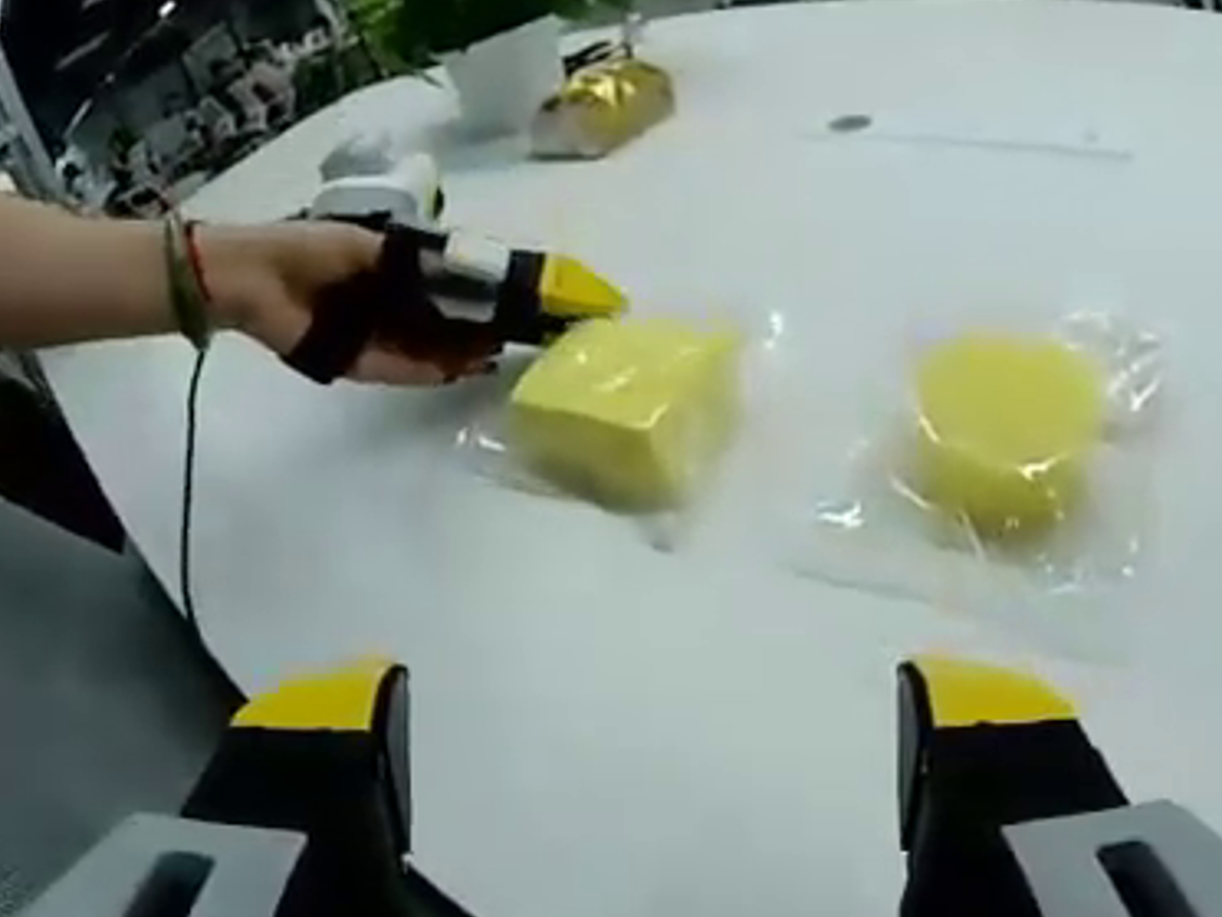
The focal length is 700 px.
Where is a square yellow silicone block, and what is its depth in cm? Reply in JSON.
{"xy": [622, 412], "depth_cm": 28.9}
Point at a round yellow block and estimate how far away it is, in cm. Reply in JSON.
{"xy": [1010, 409], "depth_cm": 23.3}
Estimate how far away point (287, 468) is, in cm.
40.2
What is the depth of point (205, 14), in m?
4.28
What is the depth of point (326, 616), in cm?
29.6
